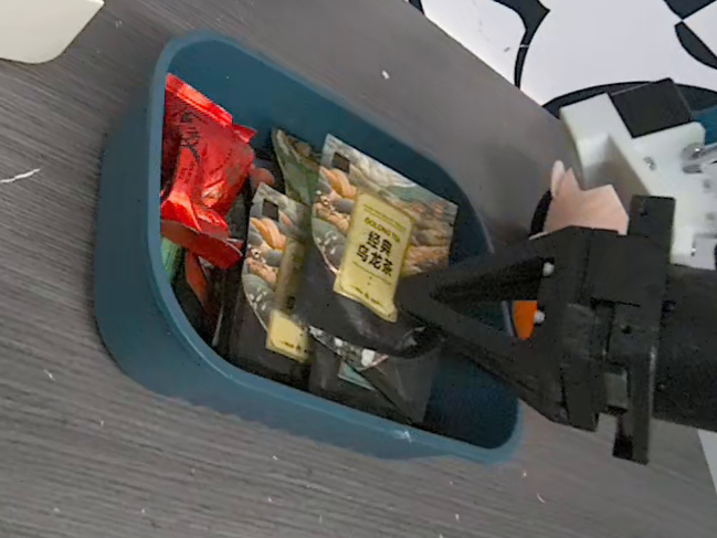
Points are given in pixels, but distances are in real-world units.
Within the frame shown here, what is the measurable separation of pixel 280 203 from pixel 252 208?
0.015 metres

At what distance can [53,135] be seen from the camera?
1.088ft

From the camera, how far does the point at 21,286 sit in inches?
11.43

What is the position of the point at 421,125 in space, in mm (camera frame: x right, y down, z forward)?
(42, -108, 629)

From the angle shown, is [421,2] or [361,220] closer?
[361,220]

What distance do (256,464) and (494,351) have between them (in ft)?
0.384

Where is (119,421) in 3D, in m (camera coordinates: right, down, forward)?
(-0.101, 0.062, 0.309)

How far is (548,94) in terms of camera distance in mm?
870

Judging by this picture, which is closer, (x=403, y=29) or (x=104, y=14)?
(x=104, y=14)

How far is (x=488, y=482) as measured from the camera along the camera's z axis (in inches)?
20.30

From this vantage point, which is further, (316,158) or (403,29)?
(403,29)

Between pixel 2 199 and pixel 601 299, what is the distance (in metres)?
0.238

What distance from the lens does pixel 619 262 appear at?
321 mm

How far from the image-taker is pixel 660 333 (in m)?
0.317

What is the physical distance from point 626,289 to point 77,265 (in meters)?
0.214

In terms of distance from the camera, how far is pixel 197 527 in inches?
12.76

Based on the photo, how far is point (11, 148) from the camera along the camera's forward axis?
1.014ft

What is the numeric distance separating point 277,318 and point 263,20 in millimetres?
256

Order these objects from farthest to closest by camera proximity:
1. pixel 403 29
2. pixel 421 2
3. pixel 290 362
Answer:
pixel 421 2, pixel 403 29, pixel 290 362

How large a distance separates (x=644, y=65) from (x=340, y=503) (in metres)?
0.622

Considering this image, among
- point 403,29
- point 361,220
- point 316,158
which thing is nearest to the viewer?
point 361,220

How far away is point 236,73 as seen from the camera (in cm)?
36.9

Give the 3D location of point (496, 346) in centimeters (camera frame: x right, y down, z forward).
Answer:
(5.0, 2.8, 33.7)
